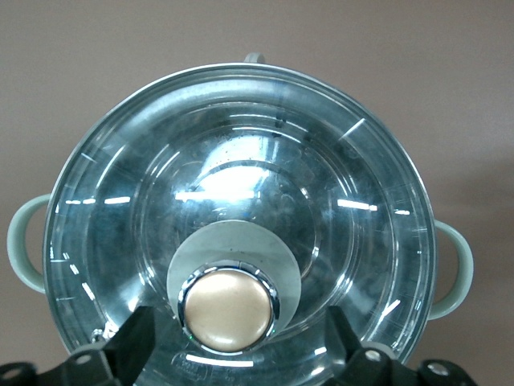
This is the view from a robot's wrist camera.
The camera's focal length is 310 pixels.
the grey-green loop handle at <458, 293> offset from gripper (L/R): Right: 15 centimetres.
camera depth of the grey-green loop handle at <458, 293>: 22 centimetres.
